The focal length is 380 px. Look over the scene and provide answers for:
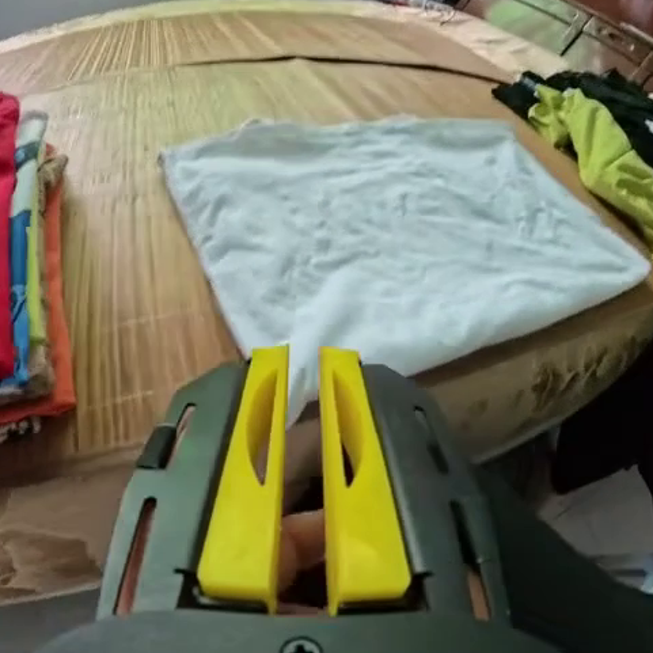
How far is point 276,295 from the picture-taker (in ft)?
1.270

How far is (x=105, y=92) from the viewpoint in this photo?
68.0cm

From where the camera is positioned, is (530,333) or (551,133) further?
(551,133)

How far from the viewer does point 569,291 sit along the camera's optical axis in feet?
1.620

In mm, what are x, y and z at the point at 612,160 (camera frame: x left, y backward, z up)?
(-664, -702, 391)

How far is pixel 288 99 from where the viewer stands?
73.2cm

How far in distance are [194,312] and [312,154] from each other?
0.349 m

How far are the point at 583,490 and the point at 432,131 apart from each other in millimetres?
1205

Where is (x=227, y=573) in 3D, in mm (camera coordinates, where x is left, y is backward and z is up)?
(17, -58, -44)

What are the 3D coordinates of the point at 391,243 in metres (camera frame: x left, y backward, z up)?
(-0.085, -0.488, 0.108)

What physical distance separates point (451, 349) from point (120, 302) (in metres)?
0.353

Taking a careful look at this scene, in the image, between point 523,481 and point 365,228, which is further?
point 523,481

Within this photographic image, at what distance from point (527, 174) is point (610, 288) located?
28.9 cm

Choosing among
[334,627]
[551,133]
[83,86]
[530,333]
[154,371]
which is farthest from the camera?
[551,133]

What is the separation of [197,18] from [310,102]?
3.132 ft

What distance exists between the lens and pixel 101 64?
797 mm

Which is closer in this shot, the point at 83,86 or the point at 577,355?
the point at 577,355

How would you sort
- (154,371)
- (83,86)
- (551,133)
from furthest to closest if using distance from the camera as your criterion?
(551,133)
(83,86)
(154,371)

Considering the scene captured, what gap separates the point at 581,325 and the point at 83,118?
943mm

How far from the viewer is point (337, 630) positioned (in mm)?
46

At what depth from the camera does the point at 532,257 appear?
1.726ft

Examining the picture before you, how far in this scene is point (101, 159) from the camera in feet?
1.703

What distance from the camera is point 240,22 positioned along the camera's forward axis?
1146mm
